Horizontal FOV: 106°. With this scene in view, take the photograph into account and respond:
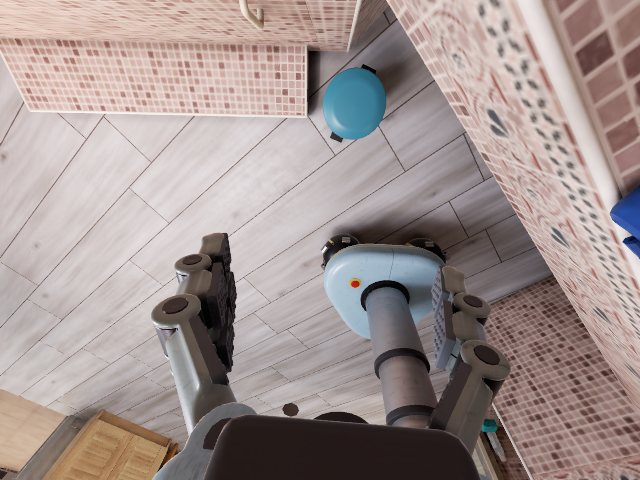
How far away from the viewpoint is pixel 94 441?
200.8 centimetres

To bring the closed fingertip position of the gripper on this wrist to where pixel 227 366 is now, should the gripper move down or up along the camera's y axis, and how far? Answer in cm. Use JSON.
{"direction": "down", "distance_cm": 3.7}

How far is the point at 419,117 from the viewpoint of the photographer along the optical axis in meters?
0.90

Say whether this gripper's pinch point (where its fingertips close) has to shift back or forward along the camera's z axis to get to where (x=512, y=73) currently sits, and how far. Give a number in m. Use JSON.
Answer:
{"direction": "forward", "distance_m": 0.058}

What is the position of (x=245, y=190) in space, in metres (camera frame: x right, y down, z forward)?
(-0.329, -0.219, 1.075)

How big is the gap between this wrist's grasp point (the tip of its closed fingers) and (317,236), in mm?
1025

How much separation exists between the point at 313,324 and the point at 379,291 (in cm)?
67.9

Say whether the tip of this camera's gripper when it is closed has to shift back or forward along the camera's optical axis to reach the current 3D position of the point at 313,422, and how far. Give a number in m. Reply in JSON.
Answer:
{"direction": "back", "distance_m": 0.113}

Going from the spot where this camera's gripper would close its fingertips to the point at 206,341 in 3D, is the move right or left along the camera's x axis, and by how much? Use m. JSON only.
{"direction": "left", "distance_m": 0.040}

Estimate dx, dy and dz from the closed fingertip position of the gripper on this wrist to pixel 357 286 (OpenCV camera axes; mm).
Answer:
(141, 165, 818)

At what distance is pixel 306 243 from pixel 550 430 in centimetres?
115.3

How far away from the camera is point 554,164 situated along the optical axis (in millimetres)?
238

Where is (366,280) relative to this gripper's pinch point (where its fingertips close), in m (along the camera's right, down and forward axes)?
(0.176, 0.141, 0.813)

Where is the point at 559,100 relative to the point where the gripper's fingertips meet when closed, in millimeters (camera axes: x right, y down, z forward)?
(169, -122, 35)

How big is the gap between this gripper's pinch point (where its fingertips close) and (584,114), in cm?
21.2

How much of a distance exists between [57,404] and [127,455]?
795 millimetres

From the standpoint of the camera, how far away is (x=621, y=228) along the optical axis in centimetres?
21.5

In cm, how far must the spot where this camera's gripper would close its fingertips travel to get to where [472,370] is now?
8.1

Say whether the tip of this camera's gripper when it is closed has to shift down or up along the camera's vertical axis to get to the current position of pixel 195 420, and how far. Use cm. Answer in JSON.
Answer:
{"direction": "down", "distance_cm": 2.3}

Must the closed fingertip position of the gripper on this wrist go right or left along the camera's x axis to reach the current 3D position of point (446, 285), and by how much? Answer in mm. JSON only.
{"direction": "right", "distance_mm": 55}
